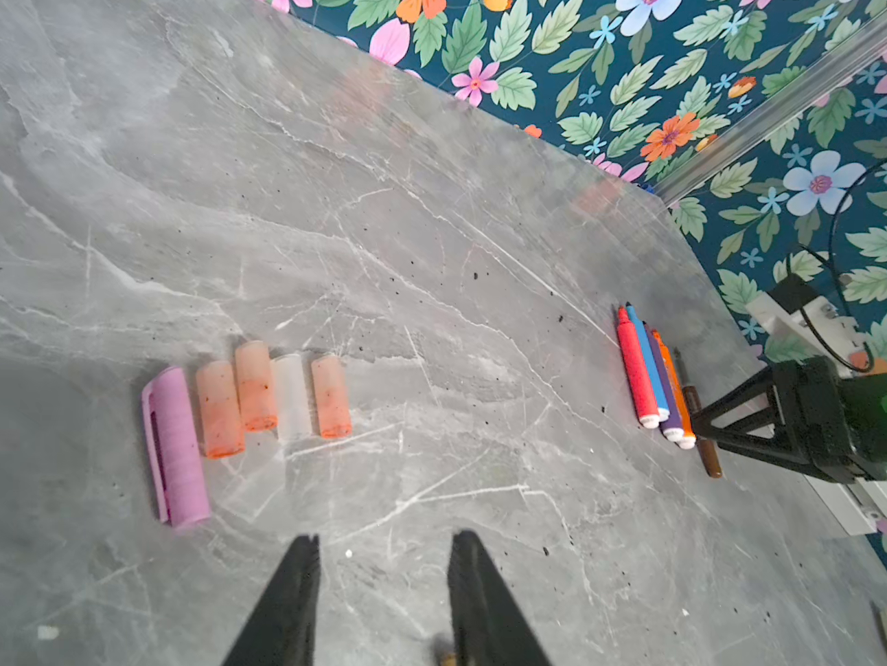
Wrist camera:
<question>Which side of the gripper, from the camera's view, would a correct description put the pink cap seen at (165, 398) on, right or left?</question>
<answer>Left</answer>
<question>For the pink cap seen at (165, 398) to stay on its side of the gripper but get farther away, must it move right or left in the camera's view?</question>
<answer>Left</answer>
